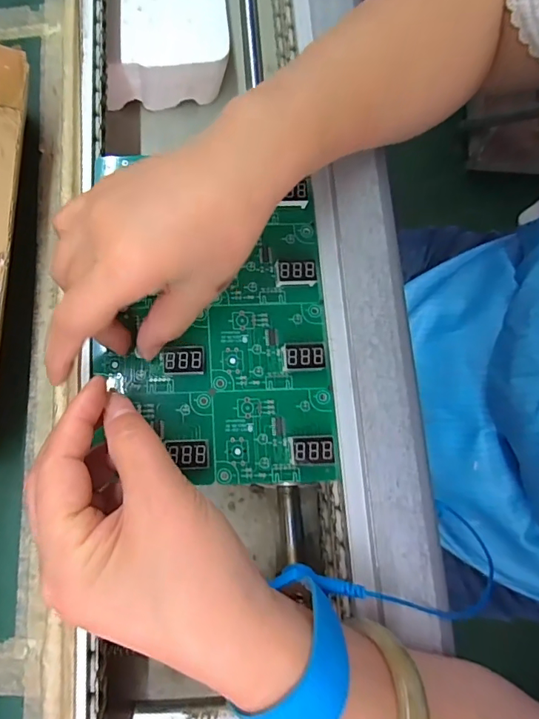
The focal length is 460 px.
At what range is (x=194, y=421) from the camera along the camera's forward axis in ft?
0.87

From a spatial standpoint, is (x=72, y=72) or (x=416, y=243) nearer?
(x=72, y=72)

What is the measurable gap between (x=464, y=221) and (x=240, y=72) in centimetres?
98.2

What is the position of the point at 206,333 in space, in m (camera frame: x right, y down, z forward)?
(-0.041, -0.018, 0.274)

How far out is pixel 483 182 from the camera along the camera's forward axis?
1176mm

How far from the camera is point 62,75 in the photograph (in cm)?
26.4

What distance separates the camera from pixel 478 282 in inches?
16.10

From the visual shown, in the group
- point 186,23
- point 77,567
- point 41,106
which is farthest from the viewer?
point 186,23

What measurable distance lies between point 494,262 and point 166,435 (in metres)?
0.31

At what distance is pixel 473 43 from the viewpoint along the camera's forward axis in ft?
0.86

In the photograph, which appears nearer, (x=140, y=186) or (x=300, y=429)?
(x=140, y=186)

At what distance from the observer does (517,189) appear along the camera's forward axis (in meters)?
1.19

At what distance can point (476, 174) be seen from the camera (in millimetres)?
1155

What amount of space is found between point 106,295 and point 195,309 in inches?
2.05

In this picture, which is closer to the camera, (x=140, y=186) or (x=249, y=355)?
(x=140, y=186)

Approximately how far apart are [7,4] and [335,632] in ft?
1.34

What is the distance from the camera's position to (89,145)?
0.27 meters

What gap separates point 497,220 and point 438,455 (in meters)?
1.04

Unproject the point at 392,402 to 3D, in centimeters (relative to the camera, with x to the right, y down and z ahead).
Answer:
(6.3, 2.1, 27.8)

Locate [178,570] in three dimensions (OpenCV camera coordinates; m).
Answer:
(-0.035, 0.073, 0.168)

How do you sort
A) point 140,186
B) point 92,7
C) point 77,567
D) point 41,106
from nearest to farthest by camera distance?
point 77,567 → point 140,186 → point 41,106 → point 92,7

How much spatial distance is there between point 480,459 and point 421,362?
8.7 cm

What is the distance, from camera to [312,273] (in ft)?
0.92
